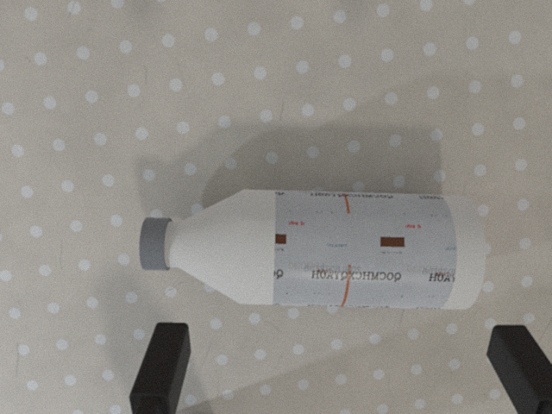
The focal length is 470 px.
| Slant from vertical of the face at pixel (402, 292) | 61 deg |
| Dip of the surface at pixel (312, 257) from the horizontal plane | 5 deg |
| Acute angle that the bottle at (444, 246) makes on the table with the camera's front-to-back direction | 84 deg |
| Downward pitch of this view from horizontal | 80 deg |
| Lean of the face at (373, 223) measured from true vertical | 51 deg |
